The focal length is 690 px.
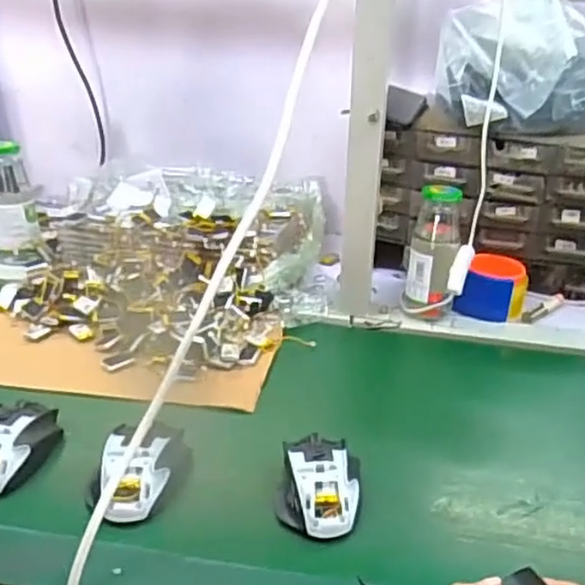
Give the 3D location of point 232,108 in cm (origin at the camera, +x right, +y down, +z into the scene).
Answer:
(-9.2, -28.4, 110.1)

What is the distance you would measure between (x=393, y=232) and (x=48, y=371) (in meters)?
0.487

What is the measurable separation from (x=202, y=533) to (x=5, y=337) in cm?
39.8

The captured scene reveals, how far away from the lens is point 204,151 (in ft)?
3.762

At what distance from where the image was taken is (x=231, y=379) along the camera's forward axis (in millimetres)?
753

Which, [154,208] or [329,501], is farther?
[154,208]

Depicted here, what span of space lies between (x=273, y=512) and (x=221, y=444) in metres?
0.151

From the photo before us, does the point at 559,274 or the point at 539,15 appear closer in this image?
the point at 539,15

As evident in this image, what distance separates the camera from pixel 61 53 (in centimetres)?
115.1

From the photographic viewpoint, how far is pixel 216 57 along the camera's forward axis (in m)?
1.075

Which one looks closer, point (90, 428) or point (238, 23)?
point (90, 428)

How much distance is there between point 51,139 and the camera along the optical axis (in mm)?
1217

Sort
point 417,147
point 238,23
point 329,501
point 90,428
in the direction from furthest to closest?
point 238,23
point 417,147
point 90,428
point 329,501

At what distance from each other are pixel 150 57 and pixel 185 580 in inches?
32.80

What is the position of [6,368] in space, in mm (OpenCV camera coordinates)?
(-311, 84, 778)

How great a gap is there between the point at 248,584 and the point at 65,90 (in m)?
0.927

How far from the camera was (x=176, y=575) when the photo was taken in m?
0.520

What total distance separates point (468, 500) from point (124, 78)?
854 millimetres

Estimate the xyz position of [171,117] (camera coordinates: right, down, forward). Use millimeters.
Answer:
(-190, -277, 1134)

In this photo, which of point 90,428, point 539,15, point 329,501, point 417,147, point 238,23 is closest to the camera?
point 329,501

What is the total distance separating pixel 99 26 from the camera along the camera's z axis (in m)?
1.093

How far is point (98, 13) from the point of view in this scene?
3.554ft

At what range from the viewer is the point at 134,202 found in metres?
1.006
